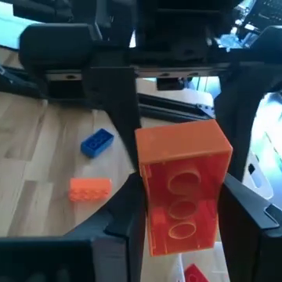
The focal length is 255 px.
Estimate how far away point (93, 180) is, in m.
0.41
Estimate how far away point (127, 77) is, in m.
0.16
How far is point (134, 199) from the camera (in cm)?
8.1
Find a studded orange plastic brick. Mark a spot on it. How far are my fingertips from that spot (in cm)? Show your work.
Where the fingertips would meet: at (178, 185), depth ≈ 10.9 cm
Studded orange plastic brick: at (182, 184), depth ≈ 9.1 cm
Forward = object depth - fingertip depth = 9.1 - 10.9 = -1.8 cm
Right of the fingertips ≈ 0.0 cm
Down from the fingertips ≈ -0.3 cm
Total distance = √(forward² + right² + down²) = √((-1.8)² + 0.0² + (-0.3)²) = 1.8 cm
